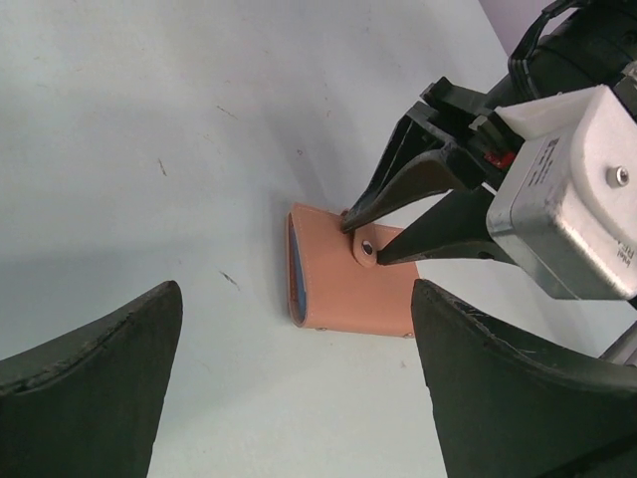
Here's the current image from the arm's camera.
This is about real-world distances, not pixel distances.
> How far is the point at [270, 88] located from the point at [217, 338]? A rough figure will do. Don't use digits.
Nineteen centimetres.
> The point at [350, 249] from the point at [191, 84], distance? A rough figure will do. Don't use digits.
Fourteen centimetres.
> Please determine how far apart the point at [426, 220] and the point at [425, 443] are. A rough figure will do. Don't use digits.
Fourteen centimetres.
